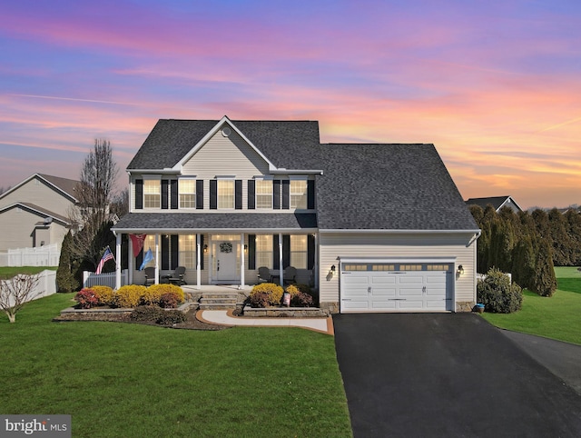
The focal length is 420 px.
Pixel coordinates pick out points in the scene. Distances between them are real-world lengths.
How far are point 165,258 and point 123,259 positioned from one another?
147 inches

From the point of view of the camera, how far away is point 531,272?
24.8 m

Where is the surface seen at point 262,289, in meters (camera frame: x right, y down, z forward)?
(-1.31, 3.32, 19.80)

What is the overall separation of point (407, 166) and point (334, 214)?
6.66 meters

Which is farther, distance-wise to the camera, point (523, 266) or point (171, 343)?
point (523, 266)

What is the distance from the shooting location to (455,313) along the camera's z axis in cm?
1969

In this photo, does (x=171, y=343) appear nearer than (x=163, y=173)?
Yes

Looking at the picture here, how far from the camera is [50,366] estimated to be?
479 inches

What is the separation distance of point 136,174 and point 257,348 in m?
13.7

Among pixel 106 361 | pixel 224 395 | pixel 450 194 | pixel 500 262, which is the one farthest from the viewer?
pixel 500 262

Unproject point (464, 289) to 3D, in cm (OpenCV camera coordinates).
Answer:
(828, 335, 1995)

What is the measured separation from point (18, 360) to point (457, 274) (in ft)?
58.3

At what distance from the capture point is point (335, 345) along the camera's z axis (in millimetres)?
14797

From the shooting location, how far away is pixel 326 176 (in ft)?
76.6

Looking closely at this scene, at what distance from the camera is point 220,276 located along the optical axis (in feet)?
76.3

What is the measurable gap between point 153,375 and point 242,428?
396 centimetres

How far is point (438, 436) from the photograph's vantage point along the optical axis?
8.77m

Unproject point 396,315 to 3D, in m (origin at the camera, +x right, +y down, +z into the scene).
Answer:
(4.83, 4.41, 19.12)

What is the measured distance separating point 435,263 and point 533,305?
592cm

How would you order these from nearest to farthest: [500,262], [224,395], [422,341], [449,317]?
[224,395] → [422,341] → [449,317] → [500,262]

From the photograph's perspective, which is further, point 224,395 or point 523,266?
point 523,266

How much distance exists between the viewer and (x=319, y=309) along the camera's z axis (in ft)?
62.9

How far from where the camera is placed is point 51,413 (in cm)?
926
